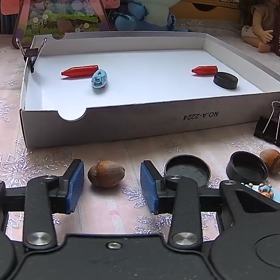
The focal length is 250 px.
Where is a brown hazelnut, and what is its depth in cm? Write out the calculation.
Pixel: (106, 174)
Edges: (106, 160), (106, 188)
Span in pixels = 188 - 160 = 28 px
Actual span ≈ 1.8 cm
Depth = focal length * actual span / span in pixels = 250 * 1.8 / 28 = 16.1 cm
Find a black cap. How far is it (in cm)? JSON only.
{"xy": [225, 80], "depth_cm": 29.1}
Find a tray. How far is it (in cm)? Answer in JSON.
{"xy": [149, 123], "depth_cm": 19.6}
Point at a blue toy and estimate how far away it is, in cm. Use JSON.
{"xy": [100, 78], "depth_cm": 26.5}
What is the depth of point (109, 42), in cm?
38.3
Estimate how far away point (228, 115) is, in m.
0.22
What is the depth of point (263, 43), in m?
0.47
